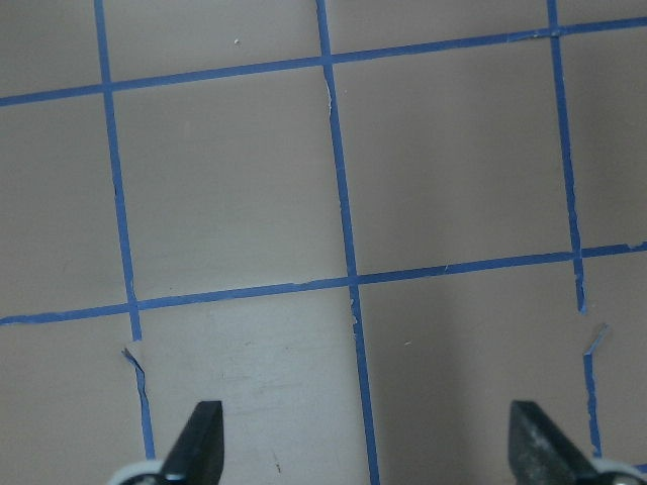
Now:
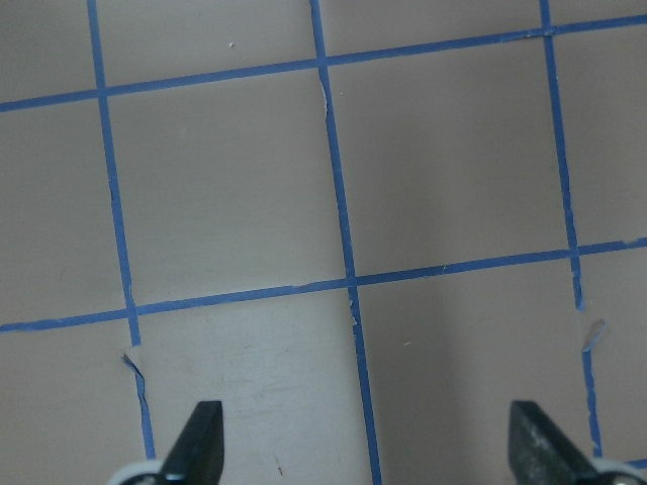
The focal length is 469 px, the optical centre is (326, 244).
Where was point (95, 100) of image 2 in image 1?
[100, 95]
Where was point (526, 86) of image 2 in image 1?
[532, 86]
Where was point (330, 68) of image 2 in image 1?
[334, 66]
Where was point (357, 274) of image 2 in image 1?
[358, 273]
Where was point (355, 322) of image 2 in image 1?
[355, 321]
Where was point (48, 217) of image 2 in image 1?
[51, 211]
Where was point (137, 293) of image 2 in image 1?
[139, 288]
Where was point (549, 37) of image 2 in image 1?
[556, 38]
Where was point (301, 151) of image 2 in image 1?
[305, 148]
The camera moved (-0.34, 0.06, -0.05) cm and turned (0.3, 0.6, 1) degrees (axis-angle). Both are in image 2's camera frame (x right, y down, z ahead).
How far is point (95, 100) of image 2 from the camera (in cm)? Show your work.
Same point in image 1: (100, 95)
Lens distortion: small
Without the rotation = (100, 95) rotated by (-0.3, -0.6, -1) degrees = (92, 101)
Disparity in x = 92 - 95 = -3 px, too small to triangulate
Depth by eye ≈ 50.6 cm
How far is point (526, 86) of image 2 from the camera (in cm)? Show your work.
Same point in image 1: (532, 86)
Lens distortion: small
Without the rotation = (532, 86) rotated by (-0.3, -0.6, -1) degrees = (523, 86)
Disparity in x = 523 - 526 = -3 px, too small to triangulate
Depth by eye ≈ 50.3 cm
